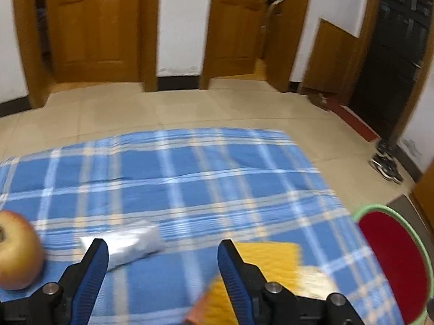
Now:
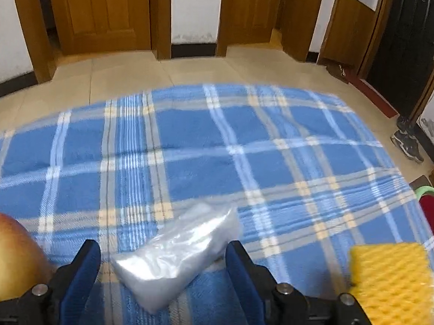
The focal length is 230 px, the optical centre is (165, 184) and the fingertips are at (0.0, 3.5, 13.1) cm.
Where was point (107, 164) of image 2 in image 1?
[83, 188]
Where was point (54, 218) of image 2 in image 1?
[46, 221]
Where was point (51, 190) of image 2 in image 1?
[45, 203]
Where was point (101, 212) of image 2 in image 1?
[76, 219]
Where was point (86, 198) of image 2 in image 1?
[67, 209]
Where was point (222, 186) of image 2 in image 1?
[157, 204]
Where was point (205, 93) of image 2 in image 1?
[157, 137]
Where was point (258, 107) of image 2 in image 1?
[198, 146]
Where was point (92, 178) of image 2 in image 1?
[72, 197]
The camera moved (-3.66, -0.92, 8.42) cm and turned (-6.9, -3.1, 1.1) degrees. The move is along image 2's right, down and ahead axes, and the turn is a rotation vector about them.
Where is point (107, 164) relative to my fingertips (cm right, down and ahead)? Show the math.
Match in image 1: (83, 188)
Lens distortion: too large to triangulate
Depth by eye ≈ 17.5 cm
Right of the camera = (x − centre x) × depth ÷ focal length = (107 − 165) × 17.5 ÷ 230 = -4.4 cm
Down from the camera = (y − centre y) × depth ÷ focal length = (164 − 184) × 17.5 ÷ 230 = -1.5 cm
Offset = (right, down, depth) − fingertips = (-4.4, -1.5, 17.5) − (0.0, 3.5, 13.1) = (-4.4, -5.0, 4.4) cm
Is that point where the fingertips would close? no
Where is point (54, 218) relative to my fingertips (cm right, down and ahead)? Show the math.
Match in image 1: (46, 221)
Lens distortion: too large to triangulate
Depth by eye ≈ 14.8 cm
Right of the camera ≈ -7.8 cm
Down from the camera ≈ 2.4 cm
Offset = (right, down, depth) − fingertips = (-7.8, 2.4, 14.8) − (0.0, 3.5, 13.1) = (-7.8, -1.1, 1.7) cm
Is that point where the fingertips would close? no
